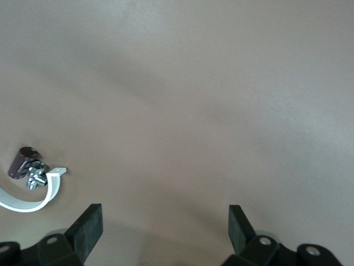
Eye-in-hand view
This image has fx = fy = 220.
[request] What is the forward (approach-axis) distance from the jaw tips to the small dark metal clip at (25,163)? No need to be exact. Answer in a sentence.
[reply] The along-axis distance from the fingertips to the small dark metal clip at (25,163) works out to 23cm.
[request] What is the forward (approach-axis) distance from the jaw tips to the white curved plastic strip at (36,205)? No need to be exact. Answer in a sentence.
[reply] The along-axis distance from the fingertips to the white curved plastic strip at (36,205) works out to 26cm.
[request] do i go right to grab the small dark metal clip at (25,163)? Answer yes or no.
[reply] No.
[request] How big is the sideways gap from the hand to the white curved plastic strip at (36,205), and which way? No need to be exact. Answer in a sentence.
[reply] Lining my fingers up with the white curved plastic strip at (36,205) takes a sideways move of 28cm to the left.
